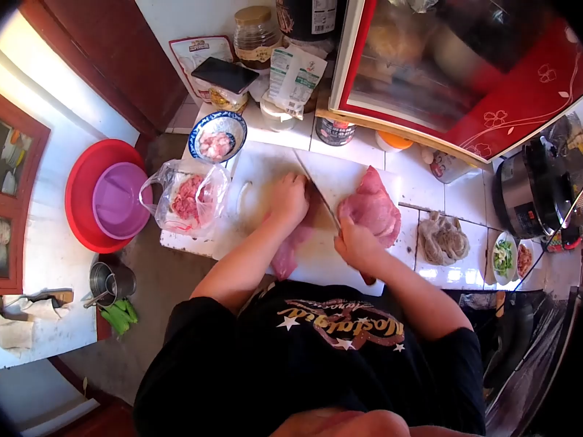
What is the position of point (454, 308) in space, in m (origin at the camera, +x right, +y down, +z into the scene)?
(0.261, 0.143, 0.264)

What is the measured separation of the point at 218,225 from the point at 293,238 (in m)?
0.175

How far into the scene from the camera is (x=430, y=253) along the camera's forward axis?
0.476 metres

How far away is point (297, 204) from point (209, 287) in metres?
0.220

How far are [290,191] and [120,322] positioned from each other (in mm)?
1728

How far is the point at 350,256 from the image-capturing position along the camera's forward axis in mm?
354

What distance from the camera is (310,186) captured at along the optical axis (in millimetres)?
483

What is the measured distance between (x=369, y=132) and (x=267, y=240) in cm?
40.6

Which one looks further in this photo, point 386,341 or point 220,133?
point 220,133

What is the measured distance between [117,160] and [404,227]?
1.724 m

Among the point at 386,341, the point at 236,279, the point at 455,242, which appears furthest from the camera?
the point at 455,242

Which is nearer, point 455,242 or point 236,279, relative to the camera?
point 236,279

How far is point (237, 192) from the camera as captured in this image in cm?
50.7

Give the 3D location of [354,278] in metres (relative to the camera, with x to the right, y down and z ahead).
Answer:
(0.137, 0.129, 0.459)

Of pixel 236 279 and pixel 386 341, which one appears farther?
pixel 236 279

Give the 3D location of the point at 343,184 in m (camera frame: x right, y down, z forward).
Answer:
(0.121, -0.080, 0.508)

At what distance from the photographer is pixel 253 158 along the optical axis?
20.50 inches

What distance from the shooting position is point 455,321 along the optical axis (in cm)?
25.2

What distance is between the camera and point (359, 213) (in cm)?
46.9

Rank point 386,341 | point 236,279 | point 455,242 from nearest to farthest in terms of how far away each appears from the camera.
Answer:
1. point 386,341
2. point 236,279
3. point 455,242

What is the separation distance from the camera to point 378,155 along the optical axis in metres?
0.545

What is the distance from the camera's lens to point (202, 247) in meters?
0.499

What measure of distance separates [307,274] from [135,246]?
5.137 feet
